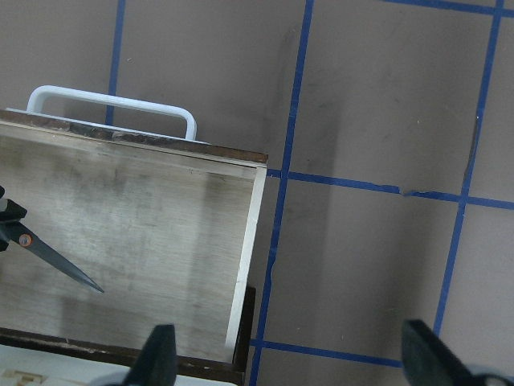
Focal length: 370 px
to reach the white bar handle the gripper should move how much each direction in its frame Answer: Left 22.4 centimetres / up 13.4 centimetres / forward 21.3 centimetres.
